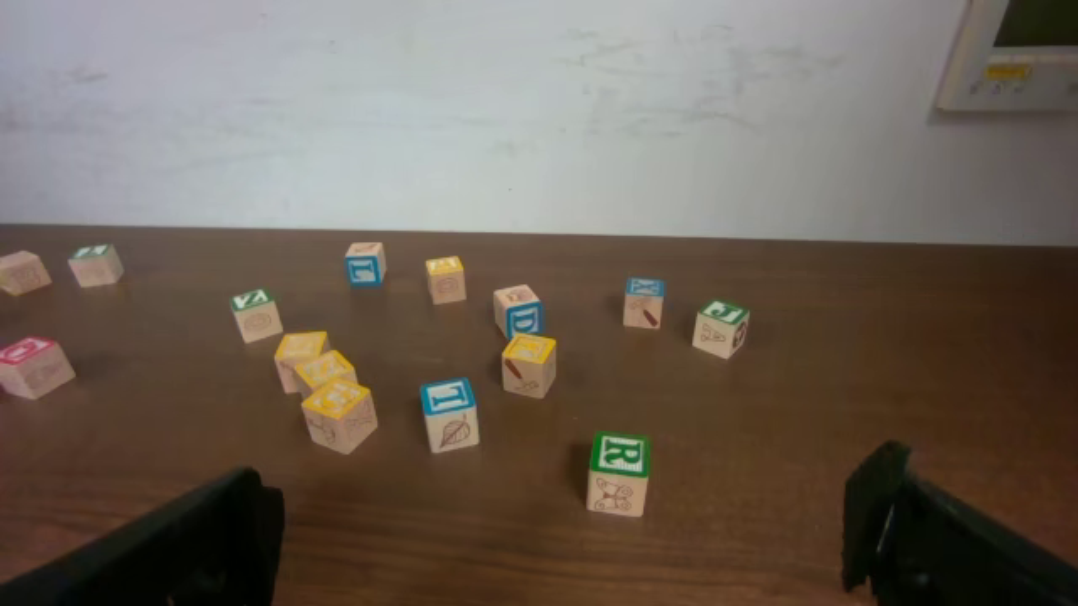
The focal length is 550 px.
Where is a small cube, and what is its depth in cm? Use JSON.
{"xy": [720, 330], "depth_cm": 40.7}
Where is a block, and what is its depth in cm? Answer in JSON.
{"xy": [619, 472], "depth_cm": 28.0}
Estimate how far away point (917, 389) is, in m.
0.379
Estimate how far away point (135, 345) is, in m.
0.440
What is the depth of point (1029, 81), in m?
0.492
